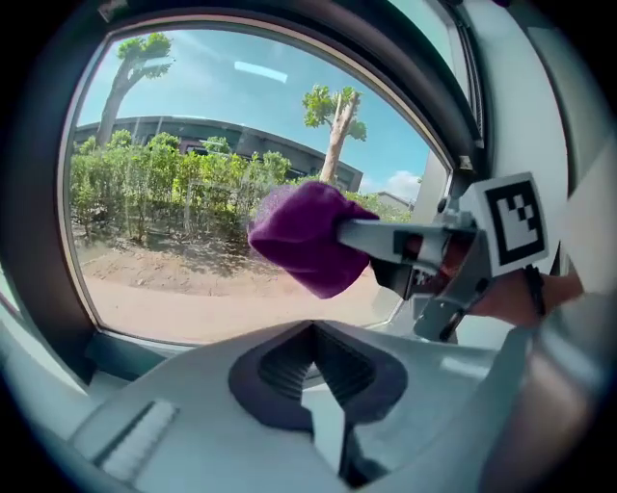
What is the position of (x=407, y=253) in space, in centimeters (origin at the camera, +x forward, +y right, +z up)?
(10.7, 7.9, -0.4)

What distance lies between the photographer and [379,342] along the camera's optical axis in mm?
67

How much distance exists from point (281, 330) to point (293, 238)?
74mm

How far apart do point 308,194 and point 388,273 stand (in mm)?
129

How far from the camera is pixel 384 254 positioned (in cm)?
11.4

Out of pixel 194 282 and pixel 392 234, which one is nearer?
pixel 392 234

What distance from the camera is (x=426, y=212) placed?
1.372 feet

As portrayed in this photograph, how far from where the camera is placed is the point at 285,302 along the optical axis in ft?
1.940

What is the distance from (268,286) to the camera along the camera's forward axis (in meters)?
0.796

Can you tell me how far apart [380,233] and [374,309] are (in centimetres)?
61.5

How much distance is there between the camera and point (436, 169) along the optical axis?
37.7 cm

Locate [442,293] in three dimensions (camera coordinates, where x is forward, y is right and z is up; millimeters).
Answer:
(92, 108, -37)

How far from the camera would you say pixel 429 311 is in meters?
0.103

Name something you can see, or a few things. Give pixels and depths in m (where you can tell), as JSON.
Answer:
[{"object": "glass", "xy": [193, 193]}, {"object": "cloth", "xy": [304, 237], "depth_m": 0.129}]

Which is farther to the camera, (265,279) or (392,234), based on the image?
(265,279)

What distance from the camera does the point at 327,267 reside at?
143mm

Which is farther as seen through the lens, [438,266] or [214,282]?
[214,282]

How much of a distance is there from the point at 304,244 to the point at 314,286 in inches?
1.91
